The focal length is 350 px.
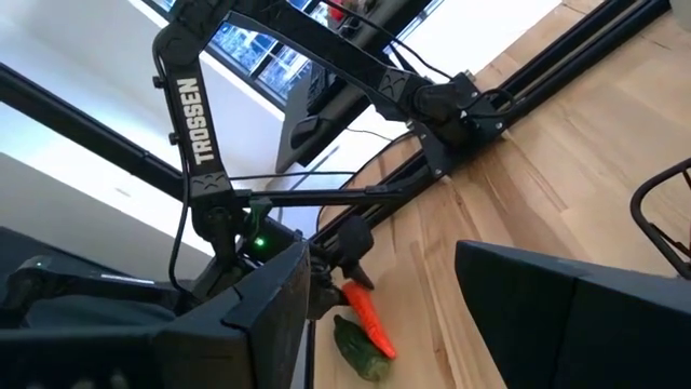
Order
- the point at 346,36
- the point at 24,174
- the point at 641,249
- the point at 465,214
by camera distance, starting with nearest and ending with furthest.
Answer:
the point at 641,249 < the point at 465,214 < the point at 346,36 < the point at 24,174

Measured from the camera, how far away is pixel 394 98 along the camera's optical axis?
1.522 ft

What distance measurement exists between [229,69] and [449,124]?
315.6 centimetres

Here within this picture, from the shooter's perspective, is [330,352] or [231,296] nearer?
[231,296]

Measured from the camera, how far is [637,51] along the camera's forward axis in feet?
1.377

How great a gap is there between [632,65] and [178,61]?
0.516m

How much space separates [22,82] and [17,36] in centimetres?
282.6

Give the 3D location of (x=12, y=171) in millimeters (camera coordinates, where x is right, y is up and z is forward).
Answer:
(-1758, 128, 1788)

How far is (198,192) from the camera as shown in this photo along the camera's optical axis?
14.66 inches

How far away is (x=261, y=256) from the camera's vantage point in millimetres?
417

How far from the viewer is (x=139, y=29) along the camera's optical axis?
2.625m

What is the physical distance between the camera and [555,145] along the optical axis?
1.417 feet

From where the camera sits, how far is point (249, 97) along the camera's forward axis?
126.99 inches

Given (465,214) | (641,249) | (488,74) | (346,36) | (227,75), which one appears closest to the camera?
(641,249)

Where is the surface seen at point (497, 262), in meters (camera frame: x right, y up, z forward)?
(0.034, -0.015, 0.082)

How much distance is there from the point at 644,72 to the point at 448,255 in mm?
309

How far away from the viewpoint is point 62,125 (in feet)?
1.504

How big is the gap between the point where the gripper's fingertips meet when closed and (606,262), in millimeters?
312

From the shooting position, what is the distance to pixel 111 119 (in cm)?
265.0

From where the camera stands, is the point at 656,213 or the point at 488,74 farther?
the point at 488,74

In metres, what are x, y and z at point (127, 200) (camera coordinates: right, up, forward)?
(-1.347, -0.026, 2.079)

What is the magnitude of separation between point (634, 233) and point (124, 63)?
10.604 feet

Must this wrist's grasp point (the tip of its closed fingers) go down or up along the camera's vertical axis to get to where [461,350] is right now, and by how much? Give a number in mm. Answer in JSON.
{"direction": "down", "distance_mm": 149}

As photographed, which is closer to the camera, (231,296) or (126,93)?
(231,296)

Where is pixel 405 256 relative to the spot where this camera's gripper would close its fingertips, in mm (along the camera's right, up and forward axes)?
(68, -71, 411)

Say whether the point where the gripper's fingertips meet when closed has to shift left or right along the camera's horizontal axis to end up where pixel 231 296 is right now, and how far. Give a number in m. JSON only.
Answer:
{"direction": "left", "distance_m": 0.035}

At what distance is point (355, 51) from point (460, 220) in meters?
0.263
